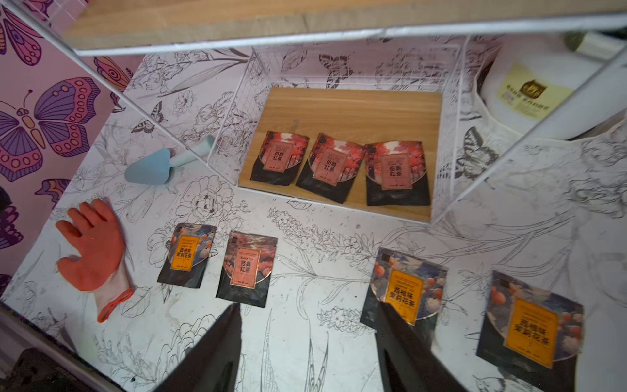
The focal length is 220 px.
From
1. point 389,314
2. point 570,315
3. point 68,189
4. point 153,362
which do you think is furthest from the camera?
point 68,189

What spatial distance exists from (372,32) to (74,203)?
24.97 inches

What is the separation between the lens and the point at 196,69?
514 millimetres

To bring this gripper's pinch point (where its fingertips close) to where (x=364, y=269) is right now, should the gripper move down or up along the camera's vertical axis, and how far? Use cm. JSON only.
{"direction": "down", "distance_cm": 4.4}

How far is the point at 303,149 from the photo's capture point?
0.354 m

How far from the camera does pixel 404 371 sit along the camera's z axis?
2.77 inches

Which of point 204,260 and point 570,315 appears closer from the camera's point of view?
point 570,315

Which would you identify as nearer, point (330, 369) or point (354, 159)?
point (330, 369)

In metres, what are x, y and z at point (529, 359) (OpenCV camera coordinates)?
(0.226, 0.159, 0.225)

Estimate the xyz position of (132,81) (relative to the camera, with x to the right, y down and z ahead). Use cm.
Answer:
(-44.0, -25.8, 55.2)

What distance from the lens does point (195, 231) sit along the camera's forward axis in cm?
36.5

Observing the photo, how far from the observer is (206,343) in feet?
0.237

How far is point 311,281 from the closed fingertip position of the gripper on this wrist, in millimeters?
216

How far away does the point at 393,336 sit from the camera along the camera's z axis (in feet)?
0.251

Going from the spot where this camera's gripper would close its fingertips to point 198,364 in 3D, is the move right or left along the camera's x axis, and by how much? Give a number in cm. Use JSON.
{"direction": "left", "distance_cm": 3.3}

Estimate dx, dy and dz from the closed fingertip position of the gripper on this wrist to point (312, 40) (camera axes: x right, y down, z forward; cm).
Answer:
(0.2, -11.9, 1.1)

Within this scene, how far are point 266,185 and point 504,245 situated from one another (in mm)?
321

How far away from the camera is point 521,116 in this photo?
0.266 m

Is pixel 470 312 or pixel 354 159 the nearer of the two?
pixel 470 312

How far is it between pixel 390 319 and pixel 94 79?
791 millimetres

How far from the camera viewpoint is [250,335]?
0.971ft

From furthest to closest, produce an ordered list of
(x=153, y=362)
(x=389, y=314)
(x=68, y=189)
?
(x=68, y=189), (x=153, y=362), (x=389, y=314)

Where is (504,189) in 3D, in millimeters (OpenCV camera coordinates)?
(252, -3, 283)

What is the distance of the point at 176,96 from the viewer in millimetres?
499

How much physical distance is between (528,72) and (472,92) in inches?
4.04

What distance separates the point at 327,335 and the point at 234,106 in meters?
0.407

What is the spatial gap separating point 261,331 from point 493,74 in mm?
437
